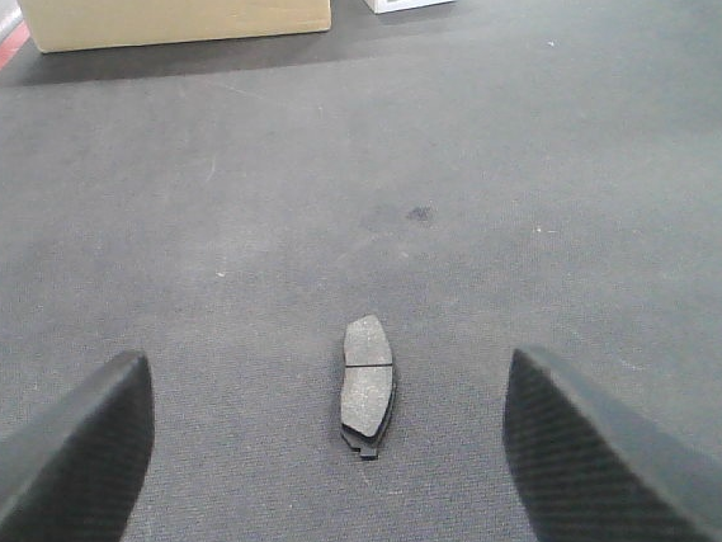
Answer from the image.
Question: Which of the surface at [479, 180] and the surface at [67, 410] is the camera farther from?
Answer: the surface at [479, 180]

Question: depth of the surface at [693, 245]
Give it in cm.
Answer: around 48.3 centimeters

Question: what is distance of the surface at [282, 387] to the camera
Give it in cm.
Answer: around 40.5 centimeters

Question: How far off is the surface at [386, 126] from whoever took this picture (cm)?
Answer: around 65.2 centimeters

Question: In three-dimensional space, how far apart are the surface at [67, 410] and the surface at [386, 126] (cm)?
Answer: around 58.6 centimeters

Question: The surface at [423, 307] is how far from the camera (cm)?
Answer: around 45.1 centimeters

